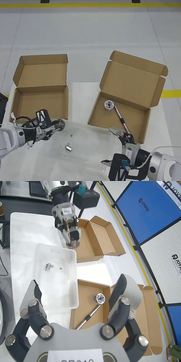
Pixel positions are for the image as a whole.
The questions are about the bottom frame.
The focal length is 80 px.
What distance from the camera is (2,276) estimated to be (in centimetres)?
73.7

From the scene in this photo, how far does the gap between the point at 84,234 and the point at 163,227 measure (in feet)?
6.14

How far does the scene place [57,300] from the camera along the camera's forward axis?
39.7 cm

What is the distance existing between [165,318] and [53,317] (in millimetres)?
2328

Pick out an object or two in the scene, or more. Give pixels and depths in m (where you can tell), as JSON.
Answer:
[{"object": "bracket", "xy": [49, 266], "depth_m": 0.422}, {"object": "clear tray", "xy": [59, 287]}, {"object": "printed white label", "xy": [67, 211], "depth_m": 0.251}]

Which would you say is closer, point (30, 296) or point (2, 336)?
point (30, 296)

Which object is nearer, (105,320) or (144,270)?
(105,320)

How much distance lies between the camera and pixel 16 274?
13.30 inches

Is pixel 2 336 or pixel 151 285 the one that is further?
pixel 151 285

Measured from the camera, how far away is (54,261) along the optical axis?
18.01 inches

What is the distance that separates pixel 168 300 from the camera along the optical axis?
1.73m

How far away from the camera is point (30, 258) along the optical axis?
39.6 centimetres

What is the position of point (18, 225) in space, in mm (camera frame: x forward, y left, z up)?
(417, 422, 270)

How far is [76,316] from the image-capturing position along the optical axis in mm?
418

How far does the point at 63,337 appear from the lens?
0.05 meters

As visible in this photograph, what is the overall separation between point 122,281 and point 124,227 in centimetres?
257.7

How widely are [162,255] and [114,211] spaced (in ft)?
5.42

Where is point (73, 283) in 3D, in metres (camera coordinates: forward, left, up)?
(0.419, 0.093, -0.065)
